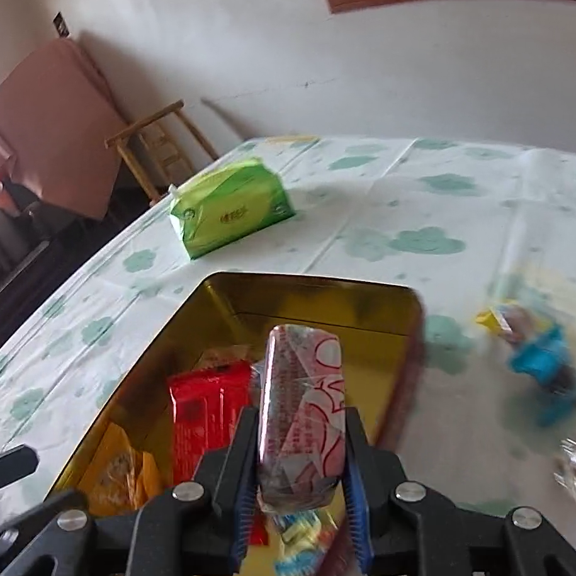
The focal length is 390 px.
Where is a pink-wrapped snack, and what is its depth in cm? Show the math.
Location: (303, 415)
Edge pixels: (260, 418), (344, 420)
Apparent size = √((344 − 260)² + (420 − 418)²) = 84 px
True size ≈ 2.3 cm
Distance = focal length × true size ÷ apparent size = 390 × 2.3 ÷ 84 = 10.7 cm
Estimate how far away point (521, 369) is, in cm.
19.7
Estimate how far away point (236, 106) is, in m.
1.48
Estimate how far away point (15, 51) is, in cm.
171.4
